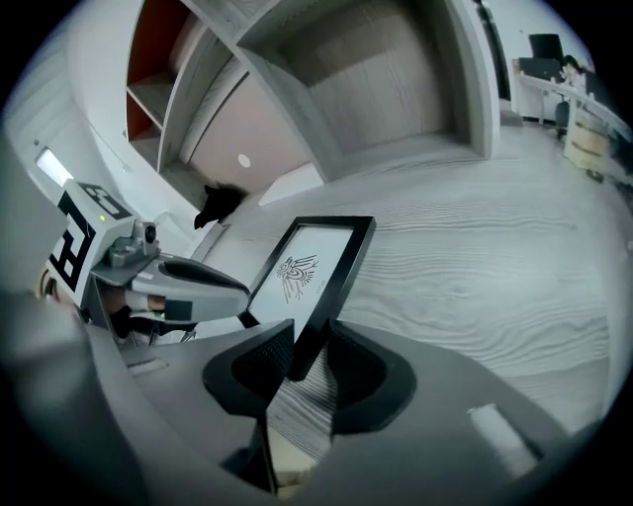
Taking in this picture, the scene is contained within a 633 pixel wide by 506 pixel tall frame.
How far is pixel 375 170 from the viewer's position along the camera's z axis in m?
0.207

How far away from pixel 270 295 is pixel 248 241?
167mm

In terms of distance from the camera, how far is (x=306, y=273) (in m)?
0.145

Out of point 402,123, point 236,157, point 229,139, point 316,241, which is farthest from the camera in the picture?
point 236,157

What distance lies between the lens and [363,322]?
0.329 ft

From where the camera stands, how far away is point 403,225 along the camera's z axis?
0.130 meters

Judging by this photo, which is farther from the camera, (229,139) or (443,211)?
(229,139)

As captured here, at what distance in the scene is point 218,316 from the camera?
4.17 inches

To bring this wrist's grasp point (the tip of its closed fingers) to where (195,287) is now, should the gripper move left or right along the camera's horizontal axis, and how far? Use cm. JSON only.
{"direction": "left", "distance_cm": 8.9}

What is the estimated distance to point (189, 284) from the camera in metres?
0.097

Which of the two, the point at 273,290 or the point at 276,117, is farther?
the point at 276,117

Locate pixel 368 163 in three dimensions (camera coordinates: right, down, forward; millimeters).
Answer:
(92, -149, 230)

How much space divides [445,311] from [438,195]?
0.119m

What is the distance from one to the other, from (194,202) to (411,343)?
0.777 m

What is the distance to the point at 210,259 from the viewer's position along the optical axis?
36.0 cm

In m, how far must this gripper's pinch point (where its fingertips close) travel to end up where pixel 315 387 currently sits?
0.050

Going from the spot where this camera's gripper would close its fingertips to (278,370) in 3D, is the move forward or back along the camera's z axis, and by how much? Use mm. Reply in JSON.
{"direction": "back", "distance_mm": 23}

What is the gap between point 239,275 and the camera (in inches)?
9.00

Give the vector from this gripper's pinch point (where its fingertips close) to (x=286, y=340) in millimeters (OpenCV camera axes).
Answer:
(-13, 11, -12)

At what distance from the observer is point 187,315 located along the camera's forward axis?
88 millimetres

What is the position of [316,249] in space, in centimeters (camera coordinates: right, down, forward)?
(0.1, 0.0, 15.7)

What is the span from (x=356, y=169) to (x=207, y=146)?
1.702 feet

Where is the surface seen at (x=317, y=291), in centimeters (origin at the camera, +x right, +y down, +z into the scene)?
(0.3, 3.7, 12.8)

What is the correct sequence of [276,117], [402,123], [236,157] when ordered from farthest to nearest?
1. [236,157]
2. [276,117]
3. [402,123]

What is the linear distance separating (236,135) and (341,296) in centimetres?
49.4

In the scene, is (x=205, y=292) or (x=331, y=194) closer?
(x=205, y=292)

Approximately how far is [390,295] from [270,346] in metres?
0.089
